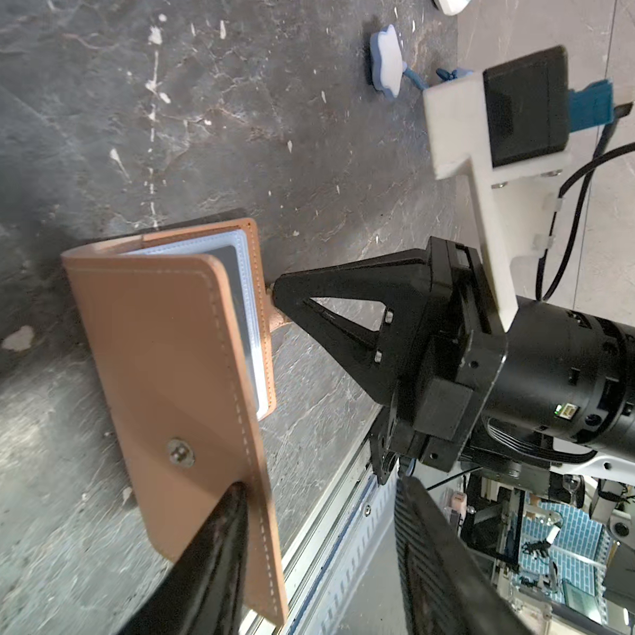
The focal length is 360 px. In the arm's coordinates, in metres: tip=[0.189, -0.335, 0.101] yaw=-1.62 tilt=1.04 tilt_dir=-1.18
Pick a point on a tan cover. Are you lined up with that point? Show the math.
Tan cover: pixel (155, 302)
Going straight down, the gripper lands at: (131, 425)
Gap right in the image ≈ -0.018 m, after correcting for the viewing angle (in raw pixels, the point is right of the landing spot)
Gap up in the image ≈ 0.050 m
Image right, in the arm's axes = (cos(yaw), sin(yaw)) = (cos(-1.62), sin(-1.62)) = (-0.049, -0.999)
Image up, in the arm's axes = (-sin(yaw), cos(yaw)) = (0.999, -0.049)
Move = gap right × image right + gap up × image up = -0.018 × (-0.049, -0.999) + 0.050 × (0.999, -0.049) = (0.051, 0.016) m
Target = tip + move = (0.189, -0.335) + (0.051, 0.016) = (0.240, -0.319) m
Distance to move = √(0.051² + 0.016²) = 0.053 m
Lined up (within 0.02 m)? 0.053 ≥ 0.02, so no
